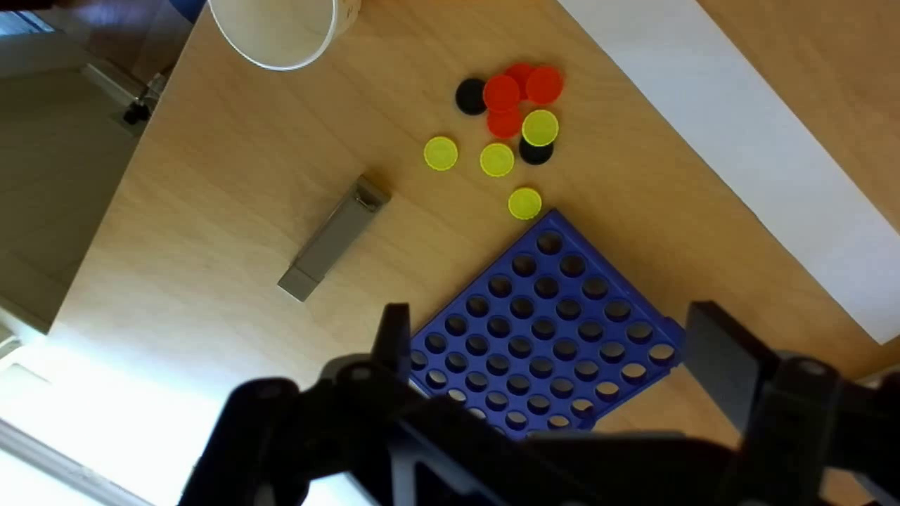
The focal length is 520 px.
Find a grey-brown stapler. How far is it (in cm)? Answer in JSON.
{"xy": [335, 235], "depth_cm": 50.6}
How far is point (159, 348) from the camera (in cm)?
66.7
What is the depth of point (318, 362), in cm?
63.6
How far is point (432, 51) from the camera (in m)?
0.458
